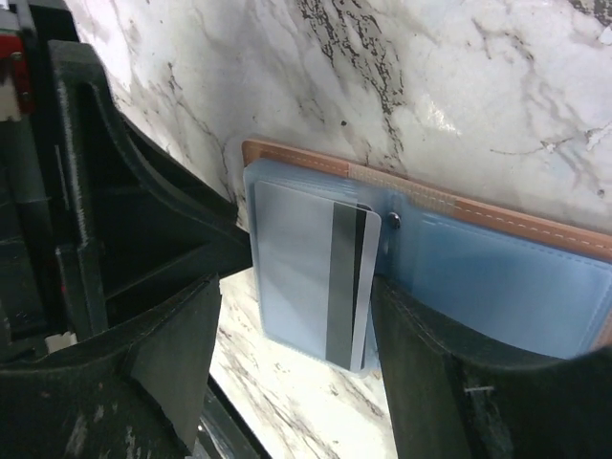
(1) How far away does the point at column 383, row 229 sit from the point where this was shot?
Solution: 13.7 centimeters.
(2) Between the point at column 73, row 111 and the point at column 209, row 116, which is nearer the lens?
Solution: Going with the point at column 73, row 111.
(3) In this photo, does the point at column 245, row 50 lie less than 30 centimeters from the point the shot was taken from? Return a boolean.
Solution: true
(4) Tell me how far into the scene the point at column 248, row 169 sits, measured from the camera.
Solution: Depth: 15.5 centimeters.
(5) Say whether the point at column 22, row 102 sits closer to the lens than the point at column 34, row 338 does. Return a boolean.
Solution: true
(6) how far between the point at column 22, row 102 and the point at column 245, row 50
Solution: Approximately 9.0 centimeters.
